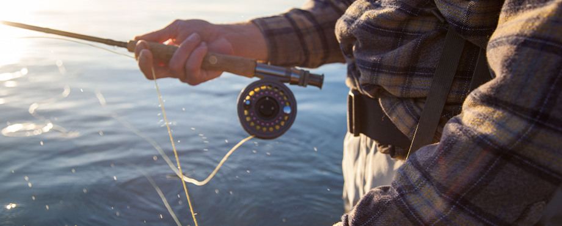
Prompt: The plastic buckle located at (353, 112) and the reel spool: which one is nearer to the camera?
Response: That would be the plastic buckle.

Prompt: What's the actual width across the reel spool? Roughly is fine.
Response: That'd be about 86 millimetres.

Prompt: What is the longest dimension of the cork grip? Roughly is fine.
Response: Approximately 184 millimetres.

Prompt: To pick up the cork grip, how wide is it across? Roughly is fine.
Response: About 24 millimetres, judging by the image.

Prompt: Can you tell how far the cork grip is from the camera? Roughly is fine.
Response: I'd estimate 807 millimetres.

